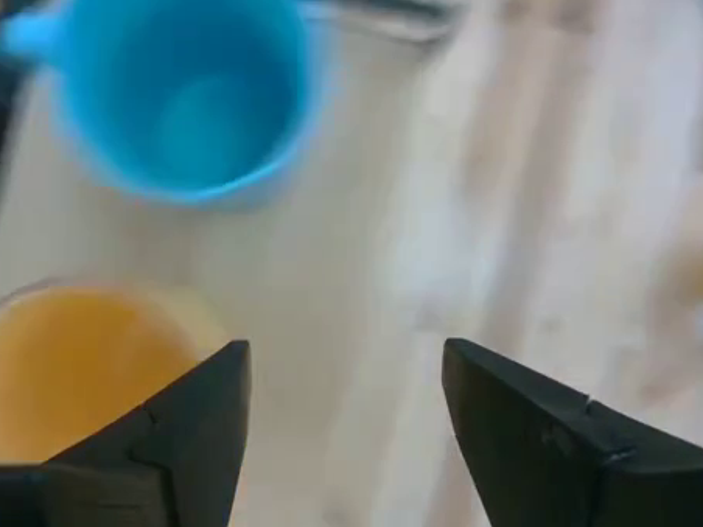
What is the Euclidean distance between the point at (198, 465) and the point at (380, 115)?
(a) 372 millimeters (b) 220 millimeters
(a)
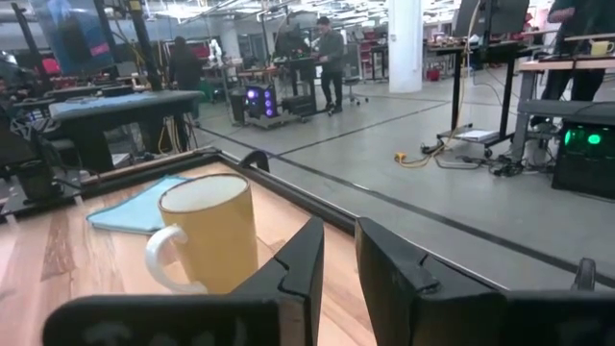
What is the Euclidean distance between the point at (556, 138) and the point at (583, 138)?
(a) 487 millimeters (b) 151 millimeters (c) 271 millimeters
(c)
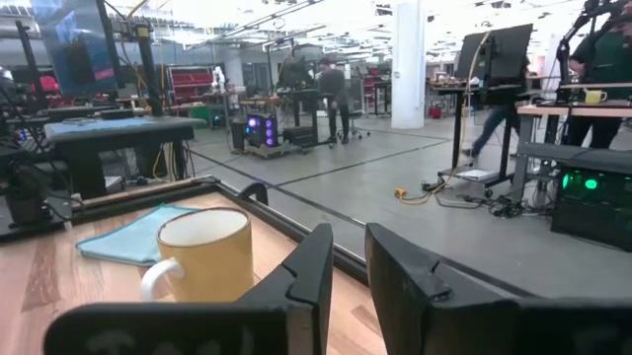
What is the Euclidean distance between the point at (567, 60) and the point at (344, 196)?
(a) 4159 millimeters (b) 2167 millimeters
(b)
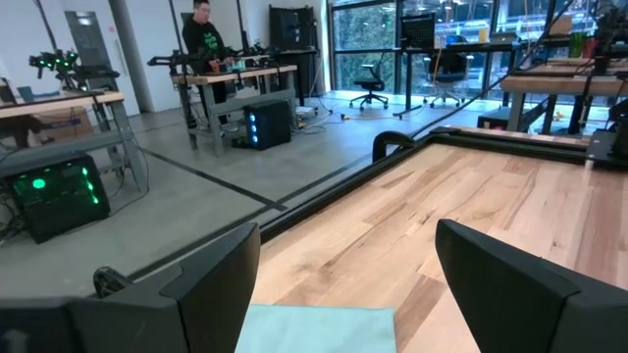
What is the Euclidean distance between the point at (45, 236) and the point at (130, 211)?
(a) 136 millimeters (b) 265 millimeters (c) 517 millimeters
(c)
